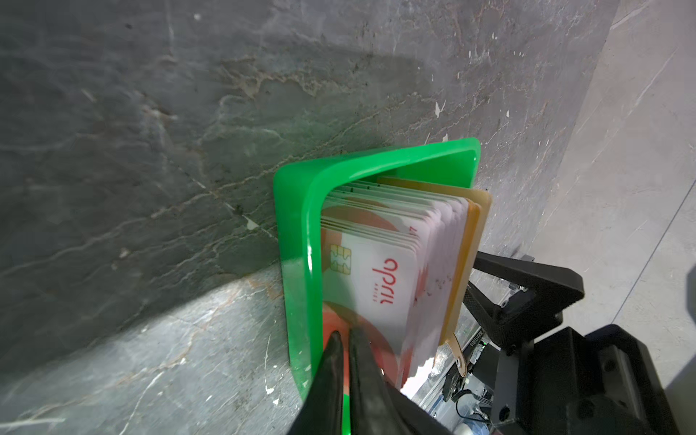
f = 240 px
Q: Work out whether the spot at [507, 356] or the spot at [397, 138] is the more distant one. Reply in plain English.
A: That would be the spot at [507, 356].
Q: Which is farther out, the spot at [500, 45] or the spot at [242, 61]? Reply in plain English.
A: the spot at [500, 45]
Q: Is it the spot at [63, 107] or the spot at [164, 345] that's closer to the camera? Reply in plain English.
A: Going with the spot at [63, 107].
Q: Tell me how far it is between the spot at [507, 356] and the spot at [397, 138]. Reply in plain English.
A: Straight line: 152 mm.
